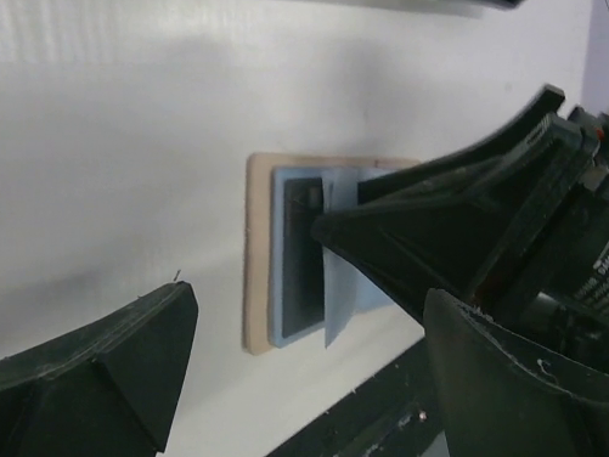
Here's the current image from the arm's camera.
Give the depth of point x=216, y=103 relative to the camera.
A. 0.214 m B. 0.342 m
A

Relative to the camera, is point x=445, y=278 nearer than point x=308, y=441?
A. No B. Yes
B

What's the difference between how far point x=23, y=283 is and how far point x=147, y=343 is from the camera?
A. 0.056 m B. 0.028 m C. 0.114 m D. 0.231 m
A

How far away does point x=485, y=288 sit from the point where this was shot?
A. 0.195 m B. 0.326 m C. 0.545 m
A

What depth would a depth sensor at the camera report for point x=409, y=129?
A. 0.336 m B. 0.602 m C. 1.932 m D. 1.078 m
A

